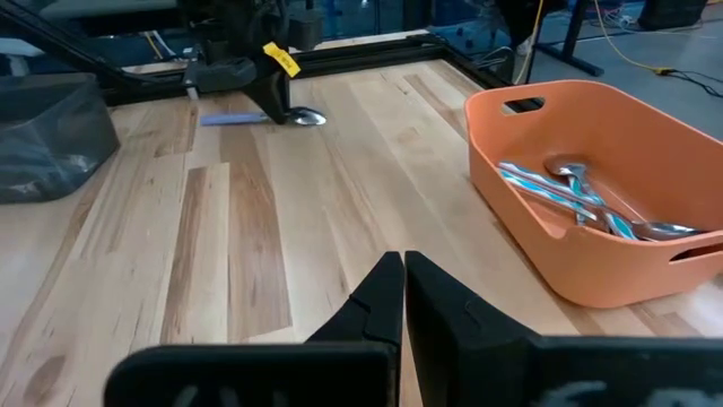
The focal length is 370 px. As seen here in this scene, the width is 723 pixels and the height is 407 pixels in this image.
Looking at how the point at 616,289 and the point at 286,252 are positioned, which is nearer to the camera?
the point at 616,289

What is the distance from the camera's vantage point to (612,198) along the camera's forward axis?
331 mm

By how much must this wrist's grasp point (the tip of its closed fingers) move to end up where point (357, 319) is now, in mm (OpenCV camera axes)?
(-12, 2, -44)

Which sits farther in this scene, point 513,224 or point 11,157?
point 11,157

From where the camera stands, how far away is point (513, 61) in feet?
1.877

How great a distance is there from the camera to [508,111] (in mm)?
357

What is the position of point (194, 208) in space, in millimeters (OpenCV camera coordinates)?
(-167, 4, 351)

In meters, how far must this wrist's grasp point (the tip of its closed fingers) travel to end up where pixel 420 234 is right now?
0.206

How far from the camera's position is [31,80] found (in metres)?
0.450

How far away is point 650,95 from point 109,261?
10.144 feet

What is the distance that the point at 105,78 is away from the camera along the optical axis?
53.0 cm

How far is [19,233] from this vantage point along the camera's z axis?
33.3cm

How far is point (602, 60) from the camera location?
2928 millimetres

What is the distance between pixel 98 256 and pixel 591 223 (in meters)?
0.418

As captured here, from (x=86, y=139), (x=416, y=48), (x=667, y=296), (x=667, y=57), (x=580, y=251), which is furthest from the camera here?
(x=667, y=57)

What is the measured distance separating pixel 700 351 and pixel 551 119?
0.375 metres

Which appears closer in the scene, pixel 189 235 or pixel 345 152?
pixel 189 235

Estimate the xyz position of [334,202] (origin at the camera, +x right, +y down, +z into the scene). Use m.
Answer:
(-0.032, -0.001, 0.350)

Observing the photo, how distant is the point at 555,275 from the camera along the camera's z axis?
24.4cm

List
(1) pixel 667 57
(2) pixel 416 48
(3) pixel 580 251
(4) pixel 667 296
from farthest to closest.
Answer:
(1) pixel 667 57, (2) pixel 416 48, (4) pixel 667 296, (3) pixel 580 251

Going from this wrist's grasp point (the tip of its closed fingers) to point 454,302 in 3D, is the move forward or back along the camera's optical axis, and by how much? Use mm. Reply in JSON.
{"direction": "back", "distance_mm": 38}

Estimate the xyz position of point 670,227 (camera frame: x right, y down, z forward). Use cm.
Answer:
(22.7, 1.8, 27.2)

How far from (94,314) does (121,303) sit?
0.018 metres

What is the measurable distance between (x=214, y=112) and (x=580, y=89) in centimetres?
45.0

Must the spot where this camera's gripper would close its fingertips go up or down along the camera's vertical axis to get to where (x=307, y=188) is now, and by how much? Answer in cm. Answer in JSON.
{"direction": "up", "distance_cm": 3.5}

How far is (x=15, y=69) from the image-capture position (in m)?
1.405
